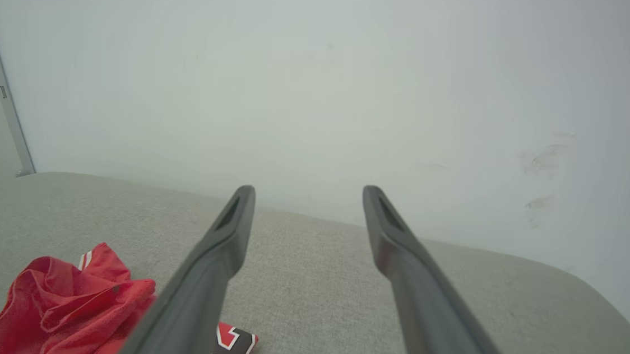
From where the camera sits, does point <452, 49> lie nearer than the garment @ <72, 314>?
No.
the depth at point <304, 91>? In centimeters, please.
About 59.0 centimeters.
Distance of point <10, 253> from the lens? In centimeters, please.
About 31.8 centimeters.
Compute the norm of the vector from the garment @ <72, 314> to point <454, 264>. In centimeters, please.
About 43.0 centimeters.
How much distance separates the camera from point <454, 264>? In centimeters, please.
About 38.8 centimeters.
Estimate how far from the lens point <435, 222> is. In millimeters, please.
About 617 millimeters.
